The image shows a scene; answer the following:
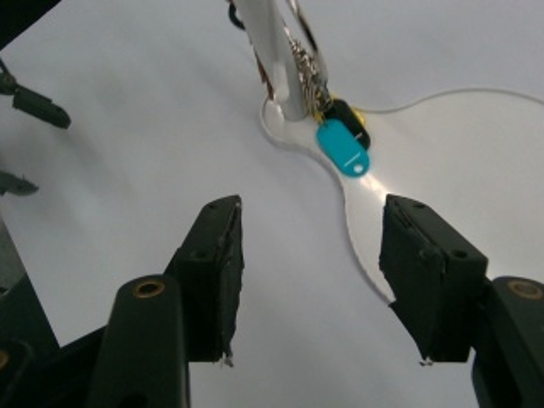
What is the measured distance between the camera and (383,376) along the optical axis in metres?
0.23

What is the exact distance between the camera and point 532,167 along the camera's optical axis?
9.14 inches

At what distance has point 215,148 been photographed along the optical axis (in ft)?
1.03

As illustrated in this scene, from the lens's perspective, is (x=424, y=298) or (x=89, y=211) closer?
(x=424, y=298)

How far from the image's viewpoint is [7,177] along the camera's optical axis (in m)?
0.26

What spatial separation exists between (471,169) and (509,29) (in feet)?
0.40

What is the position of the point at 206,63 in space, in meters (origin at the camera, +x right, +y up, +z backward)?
(-0.060, 0.129, -0.340)

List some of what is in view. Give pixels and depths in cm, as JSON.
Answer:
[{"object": "dark tag", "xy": [347, 119], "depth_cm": 26.8}, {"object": "turquoise tag", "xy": [342, 148], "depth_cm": 26.5}]

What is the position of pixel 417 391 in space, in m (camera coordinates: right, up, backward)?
(0.091, -0.118, -0.228)

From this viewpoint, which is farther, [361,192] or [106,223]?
[106,223]

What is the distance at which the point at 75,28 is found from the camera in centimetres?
39.8

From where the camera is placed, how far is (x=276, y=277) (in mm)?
271

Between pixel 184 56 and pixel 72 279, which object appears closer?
pixel 72 279

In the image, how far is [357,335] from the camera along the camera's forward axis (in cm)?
24.5

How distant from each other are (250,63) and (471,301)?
29.9cm

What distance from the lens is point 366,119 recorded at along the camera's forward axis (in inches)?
10.72

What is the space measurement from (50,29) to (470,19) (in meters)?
0.42

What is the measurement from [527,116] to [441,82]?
0.06 meters
